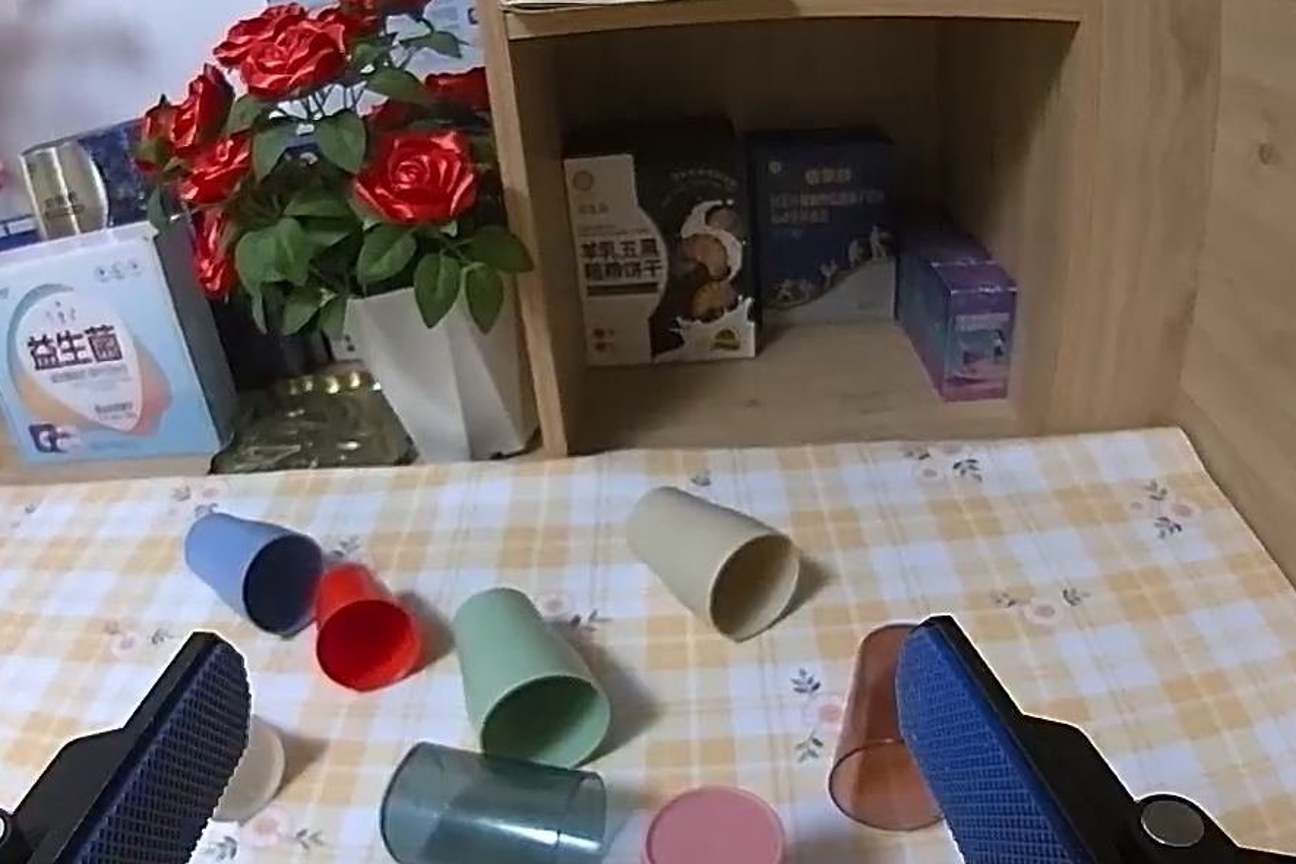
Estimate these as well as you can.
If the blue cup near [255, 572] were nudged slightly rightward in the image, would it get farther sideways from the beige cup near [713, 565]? no
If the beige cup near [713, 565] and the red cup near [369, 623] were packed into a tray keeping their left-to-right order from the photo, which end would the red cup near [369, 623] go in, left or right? left
